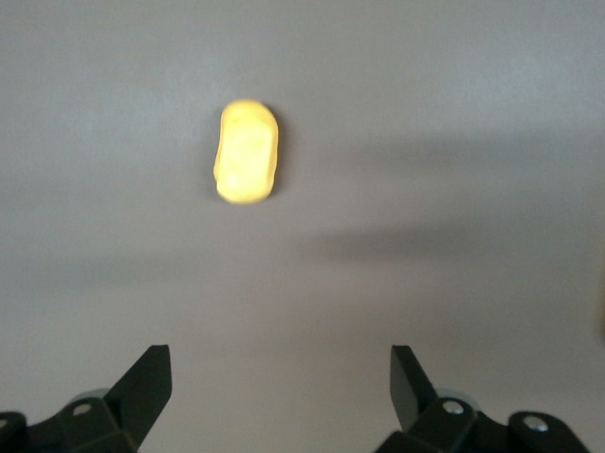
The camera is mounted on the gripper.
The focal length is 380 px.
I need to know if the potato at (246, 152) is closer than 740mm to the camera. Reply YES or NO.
YES

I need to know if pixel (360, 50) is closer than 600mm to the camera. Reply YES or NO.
YES

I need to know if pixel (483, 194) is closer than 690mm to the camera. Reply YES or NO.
YES

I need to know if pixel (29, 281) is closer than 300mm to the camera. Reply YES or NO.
NO

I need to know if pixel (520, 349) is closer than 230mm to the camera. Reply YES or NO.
NO

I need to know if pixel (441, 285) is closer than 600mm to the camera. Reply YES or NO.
YES

